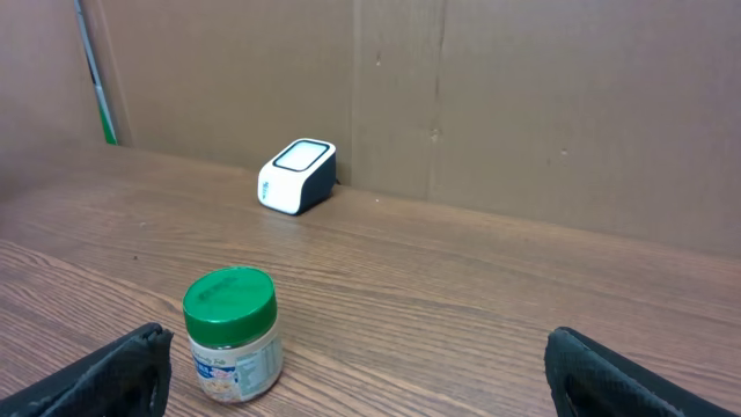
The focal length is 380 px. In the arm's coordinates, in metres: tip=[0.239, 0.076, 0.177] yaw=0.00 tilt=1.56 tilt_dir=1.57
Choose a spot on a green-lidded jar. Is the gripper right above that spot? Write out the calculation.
Green-lidded jar: at (229, 306)
Going straight down, the gripper lands: below the picture
Offset right in the picture: about -0.095 m
Offset up in the picture: about 0.138 m
Picture right, in the arm's axes = (cos(yaw), sin(yaw)) = (cos(0.00), sin(0.00)) = (1.000, 0.000)
Picture up, in the arm's axes = (-sin(yaw), cos(yaw)) = (0.000, 1.000)
Move = offset right * picture right + offset up * picture up = -0.095 * (1.000, 0.000) + 0.138 * (0.000, 1.000) = (-0.095, 0.138) m
Goal = tip + move = (0.239, 0.076) + (-0.095, 0.138) = (0.144, 0.214) m
Distance to move = sqrt((-0.095)^2 + 0.138^2) = 0.168 m
Lined up (within 0.02 m)? 0.168 >= 0.02, so no
